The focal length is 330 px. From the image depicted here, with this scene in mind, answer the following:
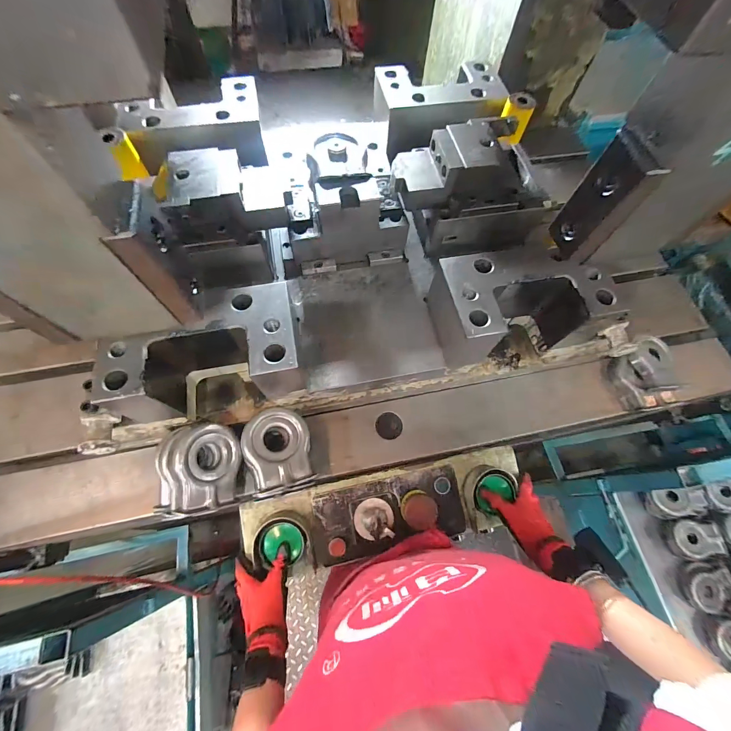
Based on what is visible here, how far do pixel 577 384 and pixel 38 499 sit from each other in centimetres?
101.0

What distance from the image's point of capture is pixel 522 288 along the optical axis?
56.0cm

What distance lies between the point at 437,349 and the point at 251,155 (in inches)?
19.07

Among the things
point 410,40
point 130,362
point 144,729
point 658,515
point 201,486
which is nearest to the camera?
point 130,362

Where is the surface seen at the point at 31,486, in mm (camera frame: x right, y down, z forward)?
(-570, 207, 564)

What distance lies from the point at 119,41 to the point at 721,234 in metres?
1.80

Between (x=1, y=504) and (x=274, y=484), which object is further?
(x=1, y=504)

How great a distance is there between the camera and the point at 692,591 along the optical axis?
0.85 m

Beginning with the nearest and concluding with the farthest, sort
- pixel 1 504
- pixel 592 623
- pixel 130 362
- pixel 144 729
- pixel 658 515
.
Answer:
pixel 592 623 < pixel 130 362 < pixel 1 504 < pixel 144 729 < pixel 658 515

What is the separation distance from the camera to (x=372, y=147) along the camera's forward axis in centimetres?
61.2

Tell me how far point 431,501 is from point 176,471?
392mm

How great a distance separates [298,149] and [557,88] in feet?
2.40

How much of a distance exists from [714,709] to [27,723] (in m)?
1.17

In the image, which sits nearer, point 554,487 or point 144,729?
point 144,729

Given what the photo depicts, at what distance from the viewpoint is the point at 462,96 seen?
63.0 cm

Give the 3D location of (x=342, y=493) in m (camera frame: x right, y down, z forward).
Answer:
(-0.040, 0.221, 0.571)

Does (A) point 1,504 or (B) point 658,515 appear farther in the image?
(B) point 658,515

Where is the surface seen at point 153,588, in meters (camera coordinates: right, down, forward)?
(-0.453, 0.475, 0.704)

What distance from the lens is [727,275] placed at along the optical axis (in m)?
1.26

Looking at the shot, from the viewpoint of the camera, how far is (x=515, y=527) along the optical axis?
1.641 feet

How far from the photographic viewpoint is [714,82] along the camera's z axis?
0.20 m

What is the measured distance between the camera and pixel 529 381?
671 mm

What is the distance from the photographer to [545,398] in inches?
26.50
